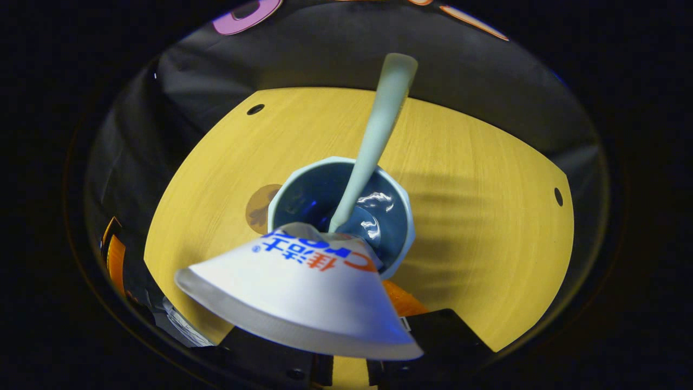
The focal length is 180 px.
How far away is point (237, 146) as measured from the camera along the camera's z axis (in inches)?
12.61

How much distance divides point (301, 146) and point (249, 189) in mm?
125

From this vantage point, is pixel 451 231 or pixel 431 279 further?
pixel 451 231

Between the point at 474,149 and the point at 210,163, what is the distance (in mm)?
573

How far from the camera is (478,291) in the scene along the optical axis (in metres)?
0.154

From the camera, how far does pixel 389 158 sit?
261 millimetres

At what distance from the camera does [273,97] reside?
40.7 centimetres

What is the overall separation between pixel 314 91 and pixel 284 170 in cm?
30.9

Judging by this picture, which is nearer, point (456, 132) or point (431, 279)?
point (431, 279)

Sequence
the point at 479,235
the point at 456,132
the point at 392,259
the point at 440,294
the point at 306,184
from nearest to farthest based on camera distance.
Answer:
1. the point at 392,259
2. the point at 306,184
3. the point at 440,294
4. the point at 479,235
5. the point at 456,132

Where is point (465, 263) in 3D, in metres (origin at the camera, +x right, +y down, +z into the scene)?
(0.157, 0.096, 0.177)

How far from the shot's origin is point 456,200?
218 millimetres

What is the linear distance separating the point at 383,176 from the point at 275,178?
22.1 centimetres

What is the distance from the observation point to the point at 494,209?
0.662 feet

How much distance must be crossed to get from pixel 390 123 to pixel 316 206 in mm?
82

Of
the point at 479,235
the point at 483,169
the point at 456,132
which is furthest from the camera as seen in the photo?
the point at 456,132

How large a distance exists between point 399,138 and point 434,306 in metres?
0.301

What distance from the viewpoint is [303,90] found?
40.0 cm

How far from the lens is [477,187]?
0.727 feet

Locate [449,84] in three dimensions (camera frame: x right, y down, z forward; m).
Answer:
(0.224, -0.287, 0.248)

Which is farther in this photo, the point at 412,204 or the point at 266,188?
the point at 266,188

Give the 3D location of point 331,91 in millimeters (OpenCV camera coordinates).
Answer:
(-42, -327, 378)

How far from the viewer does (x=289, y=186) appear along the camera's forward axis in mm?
97
